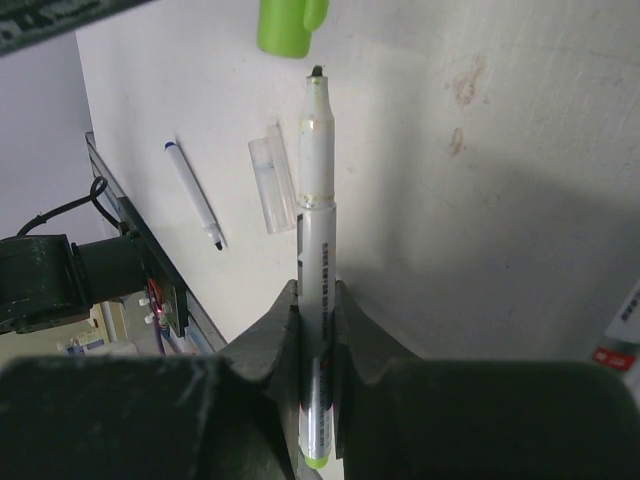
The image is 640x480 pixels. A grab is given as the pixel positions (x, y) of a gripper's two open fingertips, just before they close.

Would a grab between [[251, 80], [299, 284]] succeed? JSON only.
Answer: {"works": true}

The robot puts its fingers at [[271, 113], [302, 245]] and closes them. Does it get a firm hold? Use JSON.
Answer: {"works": false, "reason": "slips"}

